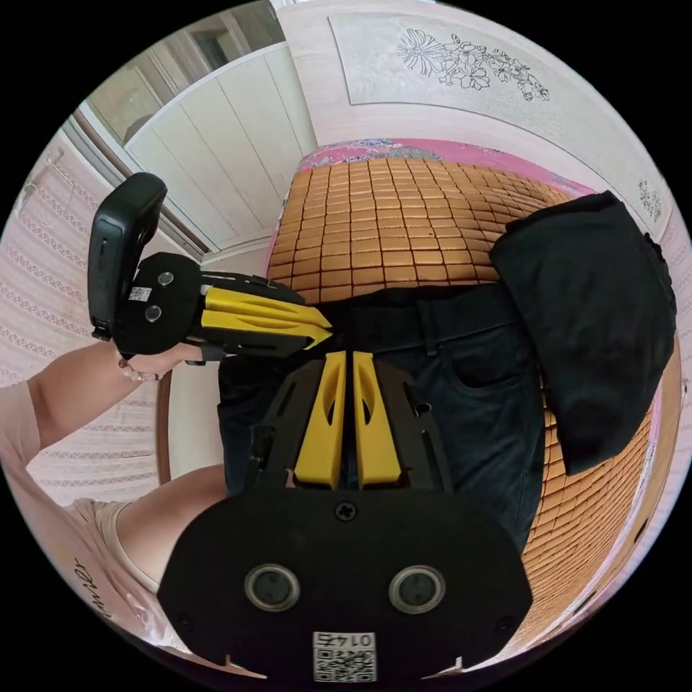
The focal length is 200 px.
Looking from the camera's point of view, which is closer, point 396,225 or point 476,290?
point 476,290

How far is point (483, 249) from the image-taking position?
0.661 ft

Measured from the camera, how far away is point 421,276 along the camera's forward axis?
0.675 ft

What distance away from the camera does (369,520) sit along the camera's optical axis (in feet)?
0.137

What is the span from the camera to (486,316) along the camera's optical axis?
6.41 inches

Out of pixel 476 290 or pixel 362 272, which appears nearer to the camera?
pixel 476 290

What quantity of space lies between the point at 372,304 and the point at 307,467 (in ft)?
0.529

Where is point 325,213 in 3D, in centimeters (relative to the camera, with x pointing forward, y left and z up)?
(25.3, 3.3, 20.4)

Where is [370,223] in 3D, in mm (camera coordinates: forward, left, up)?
(235, -30, 173)

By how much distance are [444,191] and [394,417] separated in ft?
1.130

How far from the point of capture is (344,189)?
0.861 feet

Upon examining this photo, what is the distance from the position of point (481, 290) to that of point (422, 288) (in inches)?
2.44

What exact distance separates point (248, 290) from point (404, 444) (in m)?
0.140

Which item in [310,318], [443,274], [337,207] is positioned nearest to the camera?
[310,318]

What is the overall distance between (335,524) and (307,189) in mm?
408

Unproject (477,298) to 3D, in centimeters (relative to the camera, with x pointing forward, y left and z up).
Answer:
(17.0, -12.6, 5.4)

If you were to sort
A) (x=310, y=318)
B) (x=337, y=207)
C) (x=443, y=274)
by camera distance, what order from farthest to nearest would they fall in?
(x=337, y=207), (x=443, y=274), (x=310, y=318)

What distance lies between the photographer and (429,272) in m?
0.206

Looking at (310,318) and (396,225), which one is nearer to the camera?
(310,318)

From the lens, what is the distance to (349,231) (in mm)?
239

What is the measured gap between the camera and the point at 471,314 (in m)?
0.166

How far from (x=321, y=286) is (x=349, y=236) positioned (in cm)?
8.3

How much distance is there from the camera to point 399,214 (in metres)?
0.232
